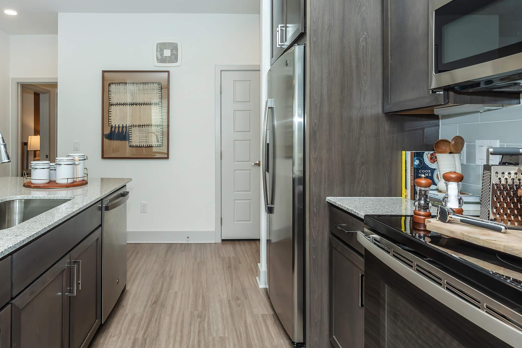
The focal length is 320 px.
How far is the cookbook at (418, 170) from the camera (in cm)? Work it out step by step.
Opposite edges: (414, 151), (414, 199)
Physical size ≈ 25.7 cm
Size in the image = 199 − 151 = 48 px
Distance from the camera = focal length × physical size ÷ size in the image = 320 × 25.7 ÷ 48 = 171.3 cm
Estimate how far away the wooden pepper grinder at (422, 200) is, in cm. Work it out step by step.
Opposite edges: (423, 177), (422, 228)
Physical size ≈ 19.9 cm
Size in the image = √((423 − 422)² + (228 − 177)²) = 51 px
Distance from the camera = focal length × physical size ÷ size in the image = 320 × 19.9 ÷ 51 = 124.9 cm
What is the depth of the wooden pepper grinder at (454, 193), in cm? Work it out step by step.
Opposite edges: (455, 171), (455, 213)
Physical size ≈ 16.7 cm
Size in the image = 213 − 171 = 42 px
Distance from the camera = focal length × physical size ÷ size in the image = 320 × 16.7 ÷ 42 = 127.2 cm
